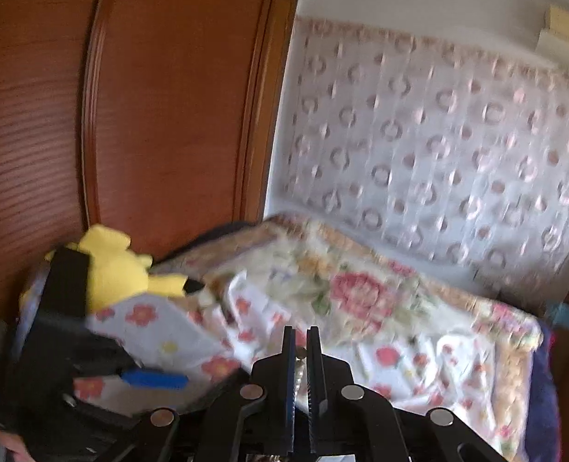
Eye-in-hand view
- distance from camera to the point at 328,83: 1.9 m
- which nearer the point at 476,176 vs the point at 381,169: the point at 476,176
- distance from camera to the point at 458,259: 1.7 m
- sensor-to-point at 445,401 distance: 0.5 m
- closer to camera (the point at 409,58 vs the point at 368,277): the point at 368,277
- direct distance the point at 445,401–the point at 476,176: 1.5 m
